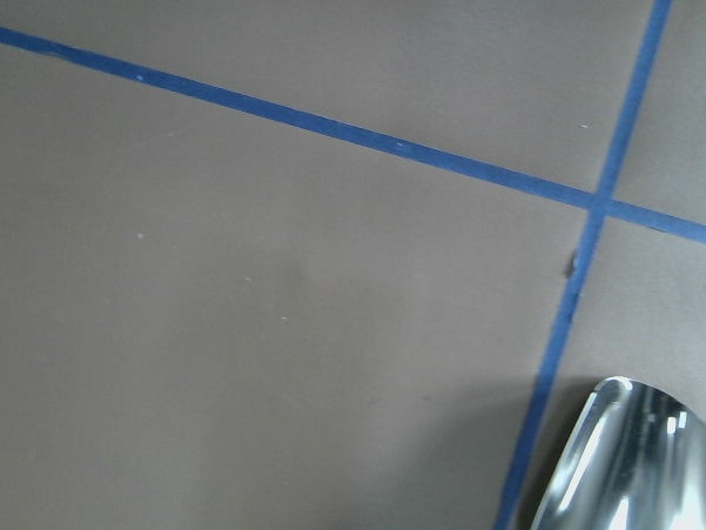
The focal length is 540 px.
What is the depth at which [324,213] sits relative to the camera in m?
0.325

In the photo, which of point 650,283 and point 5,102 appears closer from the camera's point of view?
point 650,283

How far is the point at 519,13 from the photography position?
0.321 meters

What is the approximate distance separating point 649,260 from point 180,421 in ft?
0.959

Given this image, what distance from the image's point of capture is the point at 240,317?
0.326 meters

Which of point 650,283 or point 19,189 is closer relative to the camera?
point 650,283

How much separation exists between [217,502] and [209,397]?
0.062 m

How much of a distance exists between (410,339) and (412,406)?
0.039 meters

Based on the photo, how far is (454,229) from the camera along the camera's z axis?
1.051 feet

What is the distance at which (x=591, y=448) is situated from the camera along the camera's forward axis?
0.300m

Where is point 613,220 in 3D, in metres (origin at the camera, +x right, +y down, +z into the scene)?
(0.152, -0.026, 0.315)

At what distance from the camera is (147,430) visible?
32.8cm

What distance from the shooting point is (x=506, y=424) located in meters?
0.316

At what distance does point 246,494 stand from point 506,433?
6.24 inches

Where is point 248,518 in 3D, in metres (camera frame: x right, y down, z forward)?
(-0.062, 0.151, 0.323)

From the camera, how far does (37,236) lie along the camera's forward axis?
1.097ft

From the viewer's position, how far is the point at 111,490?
1.077 ft

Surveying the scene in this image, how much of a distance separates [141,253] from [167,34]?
0.441ft

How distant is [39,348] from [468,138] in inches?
11.36

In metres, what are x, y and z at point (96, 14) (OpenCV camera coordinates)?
(-0.158, -0.154, 0.336)
